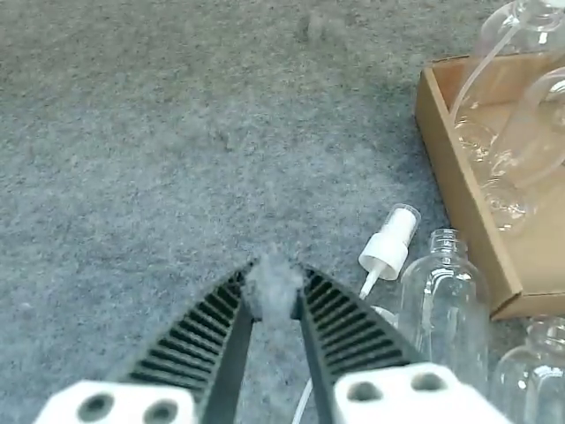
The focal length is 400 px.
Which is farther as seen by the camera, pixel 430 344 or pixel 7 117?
pixel 7 117

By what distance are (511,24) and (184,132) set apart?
212 mm

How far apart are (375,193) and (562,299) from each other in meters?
0.112

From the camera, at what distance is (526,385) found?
19.3cm

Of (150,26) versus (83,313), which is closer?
(83,313)

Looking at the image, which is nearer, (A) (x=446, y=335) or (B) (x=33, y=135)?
(A) (x=446, y=335)

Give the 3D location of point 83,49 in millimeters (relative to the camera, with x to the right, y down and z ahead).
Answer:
(-176, -144, 354)

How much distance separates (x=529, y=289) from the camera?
21.4cm

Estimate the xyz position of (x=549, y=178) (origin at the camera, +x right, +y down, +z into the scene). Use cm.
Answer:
(16.5, -2.0, 24.7)

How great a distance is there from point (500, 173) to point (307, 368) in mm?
169

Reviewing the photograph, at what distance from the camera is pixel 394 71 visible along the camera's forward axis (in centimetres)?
30.7

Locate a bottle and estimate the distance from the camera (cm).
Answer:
(441, 300), 21.3 cm

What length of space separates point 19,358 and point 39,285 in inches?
1.66

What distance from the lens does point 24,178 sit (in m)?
0.286

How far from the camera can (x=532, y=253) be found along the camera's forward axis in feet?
0.737

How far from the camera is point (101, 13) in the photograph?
37.9cm

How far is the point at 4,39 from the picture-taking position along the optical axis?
1.223 feet

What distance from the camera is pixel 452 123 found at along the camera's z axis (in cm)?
22.7
